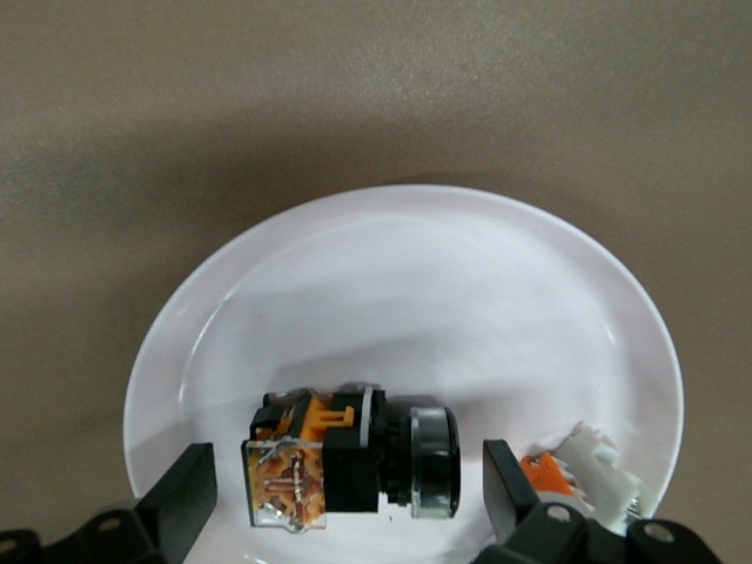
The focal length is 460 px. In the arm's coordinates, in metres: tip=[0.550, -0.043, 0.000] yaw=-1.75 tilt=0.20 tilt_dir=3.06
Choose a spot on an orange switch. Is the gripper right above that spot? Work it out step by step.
Orange switch: pixel (353, 461)
Spot straight below the gripper: (348, 449)
Error right in the image ~ 0.003 m
Error up in the image ~ 0.014 m, ignoring height (the point only appears below the landing spot because of the viewpoint)
Image right, in the arm's axes = (cos(yaw), sin(yaw)) = (cos(-1.75), sin(-1.75)) = (-0.178, -0.984)
Image up, in the arm's axes = (-sin(yaw), cos(yaw)) = (0.984, -0.178)
Move = error right * image right + error up * image up = 0.003 * (-0.178, -0.984) + 0.014 * (0.984, -0.178) = (0.013, -0.005) m
New position = tip + move = (0.550, -0.043) + (0.013, -0.005) = (0.563, -0.048) m
Length of the move = sqrt(0.013**2 + (-0.005)**2) = 0.014 m
Lined up (within 0.02 m)? 0.014 < 0.02, so yes
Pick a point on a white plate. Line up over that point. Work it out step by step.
White plate: pixel (400, 294)
Spot straight below the gripper: (348, 449)
Error right in the image ~ 0.019 m
Error up in the image ~ 0.057 m
Image right, in the arm's axes = (cos(yaw), sin(yaw)) = (cos(-1.75), sin(-1.75)) = (-0.178, -0.984)
Image up, in the arm's axes = (-sin(yaw), cos(yaw)) = (0.984, -0.178)
Move = error right * image right + error up * image up = 0.019 * (-0.178, -0.984) + 0.057 * (0.984, -0.178) = (0.053, -0.029) m
New position = tip + move = (0.550, -0.043) + (0.053, -0.029) = (0.603, -0.072) m
Length of the move = sqrt(0.053**2 + (-0.029)**2) = 0.060 m
Lined up before moving (within 0.02 m)? 0.060 >= 0.02, so no
